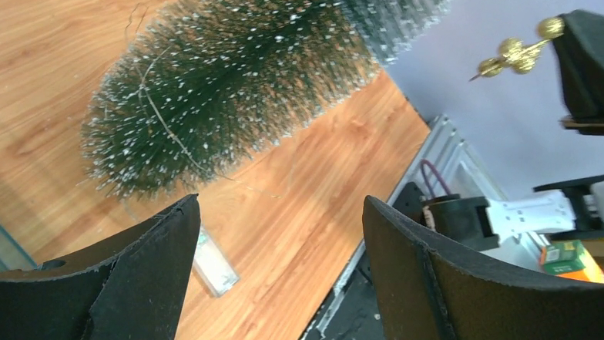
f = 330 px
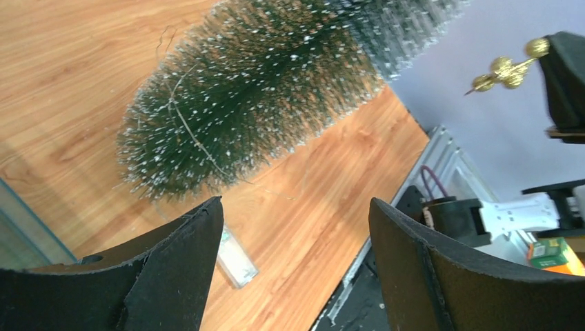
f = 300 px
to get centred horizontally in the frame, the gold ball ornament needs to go left.
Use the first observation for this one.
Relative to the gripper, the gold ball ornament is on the right.
